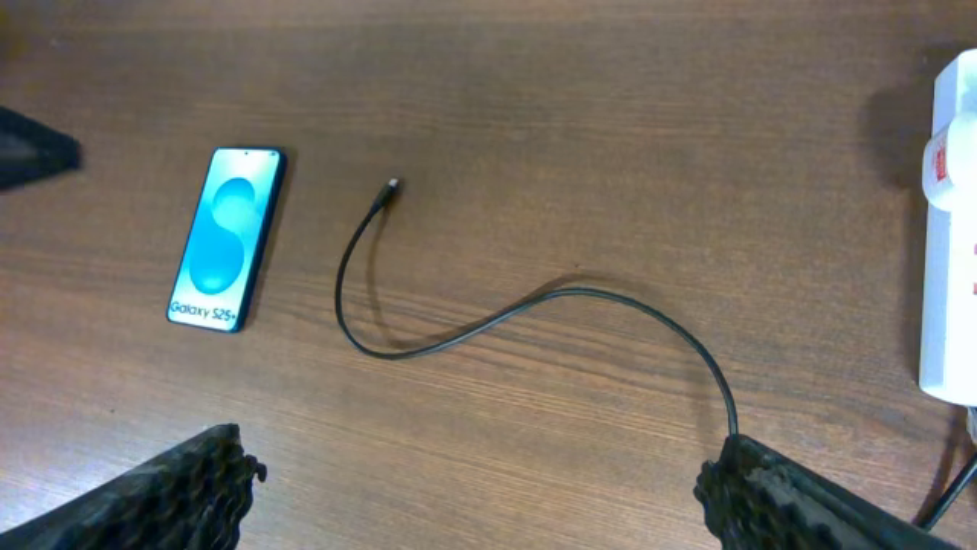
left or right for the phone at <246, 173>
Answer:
Left.
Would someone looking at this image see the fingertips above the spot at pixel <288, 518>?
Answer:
Yes.
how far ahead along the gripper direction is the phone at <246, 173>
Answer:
351 millimetres.
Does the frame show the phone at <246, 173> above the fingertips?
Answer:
Yes.
